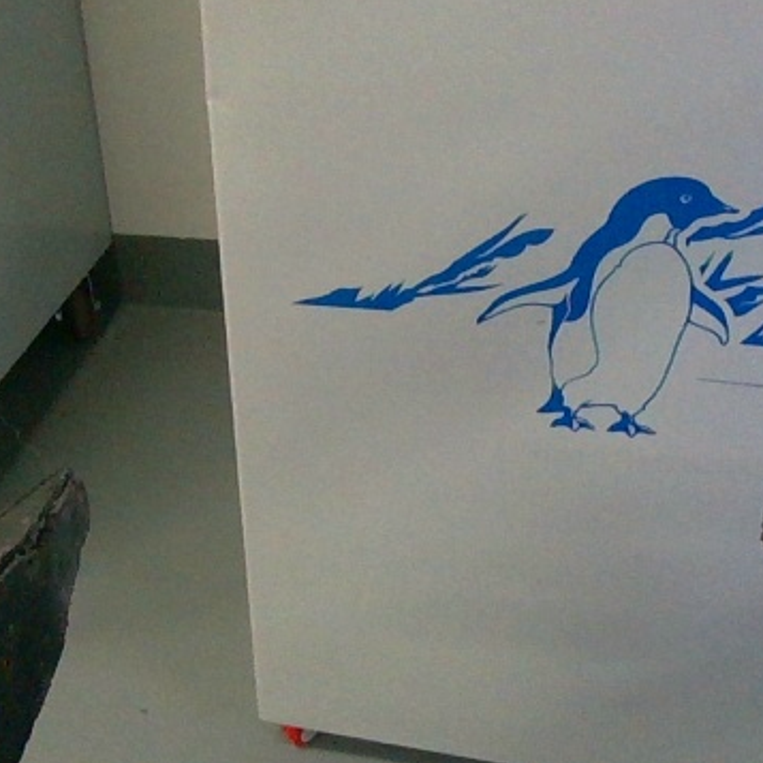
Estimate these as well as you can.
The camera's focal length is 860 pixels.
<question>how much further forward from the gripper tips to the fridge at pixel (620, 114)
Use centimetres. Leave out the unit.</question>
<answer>24.6</answer>
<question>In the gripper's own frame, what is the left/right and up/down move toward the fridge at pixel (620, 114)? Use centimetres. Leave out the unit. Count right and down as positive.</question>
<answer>[9.6, 2.3]</answer>
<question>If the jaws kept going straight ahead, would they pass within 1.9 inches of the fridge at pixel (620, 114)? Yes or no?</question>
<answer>No</answer>
